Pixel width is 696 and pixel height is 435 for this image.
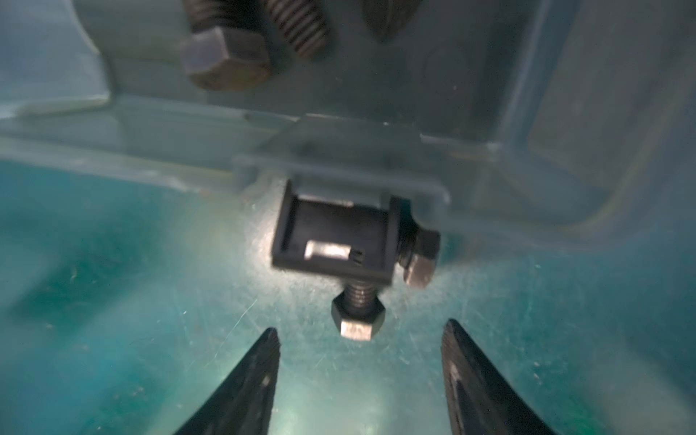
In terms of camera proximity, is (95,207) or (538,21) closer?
(538,21)

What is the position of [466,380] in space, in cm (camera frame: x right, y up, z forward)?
(3.9, -5.2, 8.0)

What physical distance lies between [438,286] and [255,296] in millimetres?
91

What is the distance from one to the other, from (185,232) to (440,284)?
12.0cm

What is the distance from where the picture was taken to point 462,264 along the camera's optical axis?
4.11 inches

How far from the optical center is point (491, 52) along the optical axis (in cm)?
7.3

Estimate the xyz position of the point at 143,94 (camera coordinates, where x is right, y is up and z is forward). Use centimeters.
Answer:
(-7.4, 3.9, 8.9)

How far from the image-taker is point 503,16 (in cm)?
6.9

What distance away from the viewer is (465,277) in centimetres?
10.7

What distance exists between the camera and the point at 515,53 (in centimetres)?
7.2

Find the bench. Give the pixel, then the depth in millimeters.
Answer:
(112, 301), 143 millimeters

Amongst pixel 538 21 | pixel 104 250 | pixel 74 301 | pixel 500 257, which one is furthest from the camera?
pixel 74 301

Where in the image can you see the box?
(150, 124)

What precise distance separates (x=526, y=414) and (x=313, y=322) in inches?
3.70

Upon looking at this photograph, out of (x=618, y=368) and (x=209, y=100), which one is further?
(x=618, y=368)

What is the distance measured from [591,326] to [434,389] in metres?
0.083

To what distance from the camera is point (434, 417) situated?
6.03 inches

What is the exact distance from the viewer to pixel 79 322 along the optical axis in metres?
0.156

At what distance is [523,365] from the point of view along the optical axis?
0.125m
